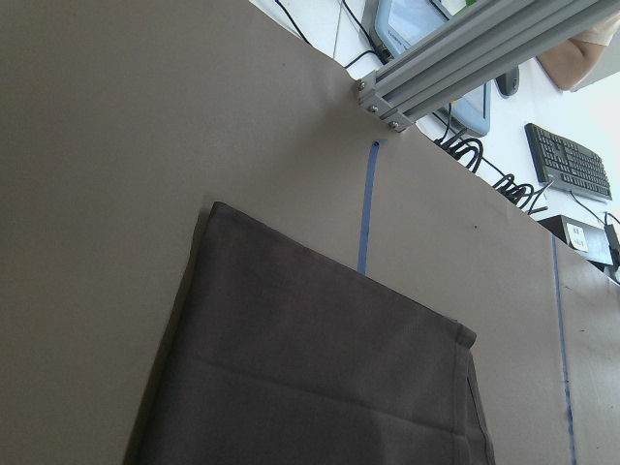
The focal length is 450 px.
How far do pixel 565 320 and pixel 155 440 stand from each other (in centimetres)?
61.0

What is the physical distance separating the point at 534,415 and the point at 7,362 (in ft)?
1.776

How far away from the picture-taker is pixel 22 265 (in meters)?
0.242

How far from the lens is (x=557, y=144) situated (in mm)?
1072

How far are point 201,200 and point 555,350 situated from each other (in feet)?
1.760

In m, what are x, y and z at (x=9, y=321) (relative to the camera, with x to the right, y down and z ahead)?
(-0.155, 0.044, 0.232)

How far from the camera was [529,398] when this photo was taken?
53.8cm

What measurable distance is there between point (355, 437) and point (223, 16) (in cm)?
36.2

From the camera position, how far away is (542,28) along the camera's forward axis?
353 millimetres

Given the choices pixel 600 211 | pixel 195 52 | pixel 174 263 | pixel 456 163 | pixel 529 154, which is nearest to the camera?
pixel 174 263

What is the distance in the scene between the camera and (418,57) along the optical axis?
41.1cm

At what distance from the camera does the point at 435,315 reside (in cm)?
46.0

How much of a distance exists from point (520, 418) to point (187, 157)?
0.464 metres

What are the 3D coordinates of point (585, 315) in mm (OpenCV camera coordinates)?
(436, 127, 712)

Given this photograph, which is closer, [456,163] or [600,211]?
[456,163]

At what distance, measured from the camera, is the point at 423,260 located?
473mm

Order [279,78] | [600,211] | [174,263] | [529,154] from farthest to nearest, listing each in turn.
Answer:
[600,211], [529,154], [279,78], [174,263]

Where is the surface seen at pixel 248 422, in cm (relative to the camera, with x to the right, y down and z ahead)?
(-4.1, 12.5, 30.1)

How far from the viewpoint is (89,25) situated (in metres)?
0.302

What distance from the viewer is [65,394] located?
239 mm

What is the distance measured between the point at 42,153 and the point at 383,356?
30.2 cm

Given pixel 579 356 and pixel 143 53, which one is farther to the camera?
pixel 579 356

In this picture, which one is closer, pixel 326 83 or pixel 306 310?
pixel 306 310
